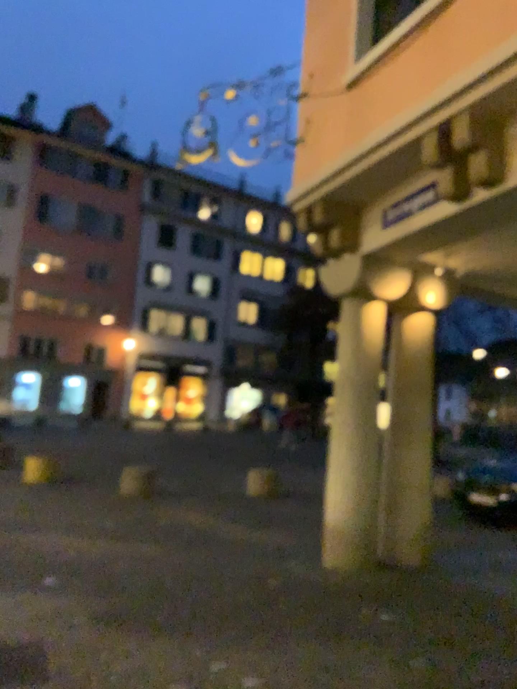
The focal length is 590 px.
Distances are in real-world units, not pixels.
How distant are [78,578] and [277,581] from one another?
5.04 feet

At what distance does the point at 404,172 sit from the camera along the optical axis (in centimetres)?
478

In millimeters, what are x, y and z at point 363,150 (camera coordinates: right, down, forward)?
(889, -1563, 4922)

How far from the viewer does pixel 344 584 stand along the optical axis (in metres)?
4.89

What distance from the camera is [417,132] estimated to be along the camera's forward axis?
13.8 feet

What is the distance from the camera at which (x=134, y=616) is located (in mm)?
3703

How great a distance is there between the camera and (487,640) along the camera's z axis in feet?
12.7

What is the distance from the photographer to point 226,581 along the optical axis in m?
4.54

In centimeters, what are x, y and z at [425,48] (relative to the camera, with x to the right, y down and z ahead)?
(124, -213, 433)

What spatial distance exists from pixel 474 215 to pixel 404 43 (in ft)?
4.86

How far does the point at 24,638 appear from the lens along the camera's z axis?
3328 millimetres

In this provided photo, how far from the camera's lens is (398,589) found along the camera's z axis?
4.93 m

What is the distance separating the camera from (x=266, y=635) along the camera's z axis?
3537 mm

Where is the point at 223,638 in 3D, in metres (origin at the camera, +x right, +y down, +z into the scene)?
(-0.20, 1.76, 3.44)
